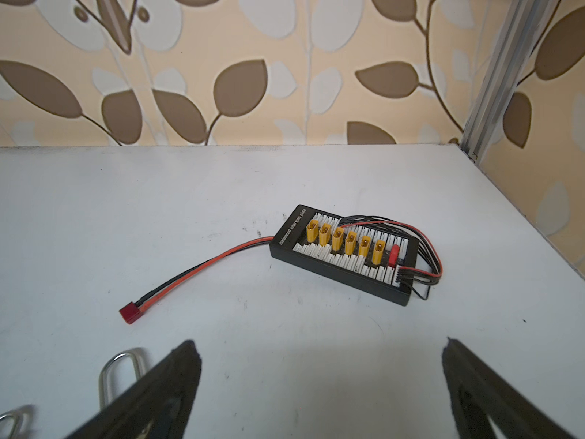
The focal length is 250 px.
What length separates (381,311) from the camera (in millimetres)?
204

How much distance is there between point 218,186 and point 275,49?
0.22 m

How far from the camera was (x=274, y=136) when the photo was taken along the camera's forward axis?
478 millimetres

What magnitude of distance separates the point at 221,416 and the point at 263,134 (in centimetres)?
41.2

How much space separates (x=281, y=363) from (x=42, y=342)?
0.19 m

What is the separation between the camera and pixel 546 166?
304 millimetres

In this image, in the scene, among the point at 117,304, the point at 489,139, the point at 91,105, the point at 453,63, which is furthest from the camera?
the point at 91,105

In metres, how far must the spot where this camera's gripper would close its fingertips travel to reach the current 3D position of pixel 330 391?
0.10

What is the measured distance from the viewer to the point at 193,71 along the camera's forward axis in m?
0.42

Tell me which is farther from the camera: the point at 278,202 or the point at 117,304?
the point at 278,202

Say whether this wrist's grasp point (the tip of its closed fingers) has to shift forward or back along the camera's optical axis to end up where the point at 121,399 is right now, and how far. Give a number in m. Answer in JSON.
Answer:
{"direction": "back", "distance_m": 0.024}

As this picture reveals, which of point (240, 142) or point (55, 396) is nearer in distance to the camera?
point (55, 396)

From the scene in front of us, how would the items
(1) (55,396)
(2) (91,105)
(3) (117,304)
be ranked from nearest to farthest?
(1) (55,396)
(3) (117,304)
(2) (91,105)

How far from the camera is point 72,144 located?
0.52m

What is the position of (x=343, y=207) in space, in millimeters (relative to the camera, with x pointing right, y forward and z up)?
(67, 309, 14)

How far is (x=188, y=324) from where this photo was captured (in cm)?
21.6

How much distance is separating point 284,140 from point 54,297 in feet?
1.21

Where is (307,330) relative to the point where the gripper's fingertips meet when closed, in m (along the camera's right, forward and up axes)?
(0.003, 0.105, -0.036)

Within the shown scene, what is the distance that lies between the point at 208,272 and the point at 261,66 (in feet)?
1.07

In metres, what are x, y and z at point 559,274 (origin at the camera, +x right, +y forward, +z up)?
(0.259, 0.208, -0.050)

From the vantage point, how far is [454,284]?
8.40 inches

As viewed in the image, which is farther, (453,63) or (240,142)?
(240,142)

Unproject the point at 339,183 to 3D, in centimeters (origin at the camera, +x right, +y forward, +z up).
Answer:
(7.0, 34.8, 4.8)

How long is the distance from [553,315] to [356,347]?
0.17 m

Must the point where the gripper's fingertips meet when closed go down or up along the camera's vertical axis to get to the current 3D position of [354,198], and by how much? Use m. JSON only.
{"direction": "up", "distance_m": 0.074}

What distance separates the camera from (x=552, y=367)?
158 millimetres

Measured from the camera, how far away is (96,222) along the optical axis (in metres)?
0.33
